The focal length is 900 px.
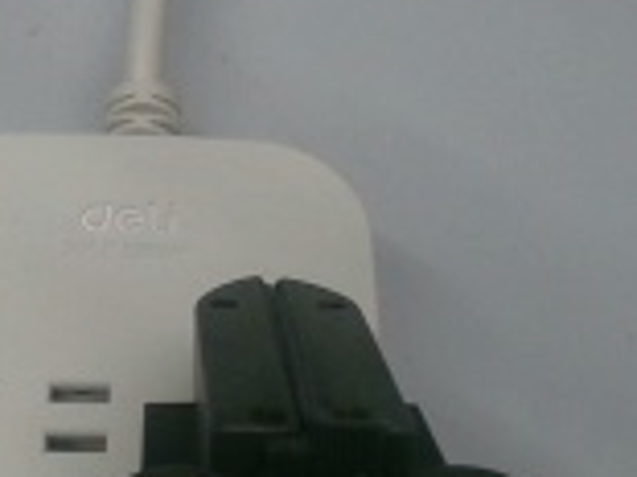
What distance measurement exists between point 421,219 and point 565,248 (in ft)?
0.085

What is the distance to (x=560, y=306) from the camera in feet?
0.533

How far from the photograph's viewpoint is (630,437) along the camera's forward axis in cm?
15.3

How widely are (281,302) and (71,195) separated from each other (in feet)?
0.135

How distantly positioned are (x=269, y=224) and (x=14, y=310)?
3.6 centimetres

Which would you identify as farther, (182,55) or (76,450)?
(182,55)

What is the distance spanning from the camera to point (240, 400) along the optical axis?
0.248 ft

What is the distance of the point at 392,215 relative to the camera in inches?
6.50

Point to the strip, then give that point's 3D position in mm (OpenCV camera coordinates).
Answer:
(2, 281), at (-42, 6, 113)

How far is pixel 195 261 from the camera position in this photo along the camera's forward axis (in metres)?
0.119

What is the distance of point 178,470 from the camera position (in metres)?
0.072

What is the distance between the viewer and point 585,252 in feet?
0.553

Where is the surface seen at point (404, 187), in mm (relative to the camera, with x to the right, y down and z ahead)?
(15, -9, 169)

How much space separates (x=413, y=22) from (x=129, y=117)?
0.234 ft

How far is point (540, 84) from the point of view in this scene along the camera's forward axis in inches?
7.33

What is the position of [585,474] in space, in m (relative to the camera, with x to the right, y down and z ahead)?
(0.042, 0.038, 0.148)

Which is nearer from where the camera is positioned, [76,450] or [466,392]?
[76,450]

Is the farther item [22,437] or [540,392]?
[540,392]
